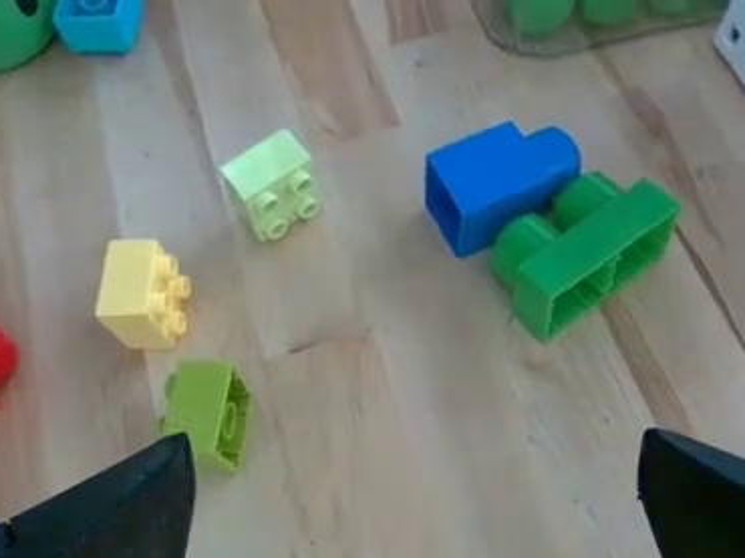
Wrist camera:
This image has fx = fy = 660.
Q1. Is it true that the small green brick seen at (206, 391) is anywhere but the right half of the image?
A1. Yes

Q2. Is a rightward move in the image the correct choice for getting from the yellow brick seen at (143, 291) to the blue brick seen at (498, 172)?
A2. Yes

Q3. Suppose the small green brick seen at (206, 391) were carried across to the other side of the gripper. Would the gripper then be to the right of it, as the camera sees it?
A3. No

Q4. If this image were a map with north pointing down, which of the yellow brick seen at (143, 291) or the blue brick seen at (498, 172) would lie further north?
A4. The yellow brick

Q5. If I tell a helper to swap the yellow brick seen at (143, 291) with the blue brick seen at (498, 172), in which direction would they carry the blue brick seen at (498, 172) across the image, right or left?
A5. Left

